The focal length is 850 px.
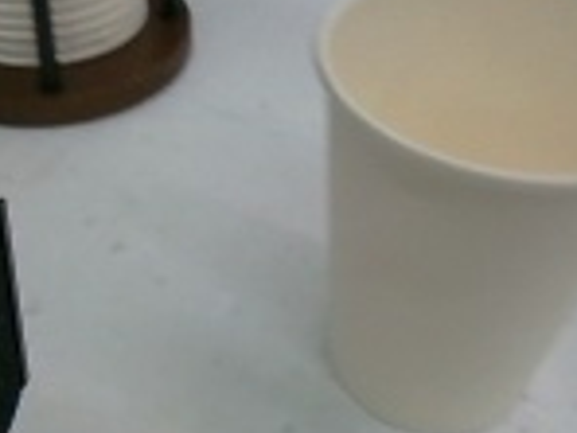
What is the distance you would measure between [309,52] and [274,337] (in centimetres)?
14.7

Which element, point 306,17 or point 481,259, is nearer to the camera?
point 481,259

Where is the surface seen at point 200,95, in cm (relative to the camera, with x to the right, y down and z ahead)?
(-3.2, -4.3, 31.3)

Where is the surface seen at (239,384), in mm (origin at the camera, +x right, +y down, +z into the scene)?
(-13, 43, 215)

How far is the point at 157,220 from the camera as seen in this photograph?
0.261 m

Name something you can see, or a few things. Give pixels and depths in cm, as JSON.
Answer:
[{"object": "cup", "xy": [493, 243], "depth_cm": 15.3}]

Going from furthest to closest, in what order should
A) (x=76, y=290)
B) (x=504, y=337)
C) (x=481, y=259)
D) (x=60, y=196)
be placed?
(x=60, y=196)
(x=76, y=290)
(x=504, y=337)
(x=481, y=259)

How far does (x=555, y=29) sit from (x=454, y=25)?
0.022 m

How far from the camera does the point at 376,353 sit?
19.4 centimetres

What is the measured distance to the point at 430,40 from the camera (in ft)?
0.640

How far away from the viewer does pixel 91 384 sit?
0.697 ft

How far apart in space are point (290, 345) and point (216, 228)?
0.166 ft

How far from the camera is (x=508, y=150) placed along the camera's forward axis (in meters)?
0.205

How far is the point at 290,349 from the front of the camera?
224 mm

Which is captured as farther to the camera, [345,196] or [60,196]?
[60,196]

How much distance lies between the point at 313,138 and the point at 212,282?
0.077 metres

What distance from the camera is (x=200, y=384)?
21.5 centimetres

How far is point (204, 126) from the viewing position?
0.298m
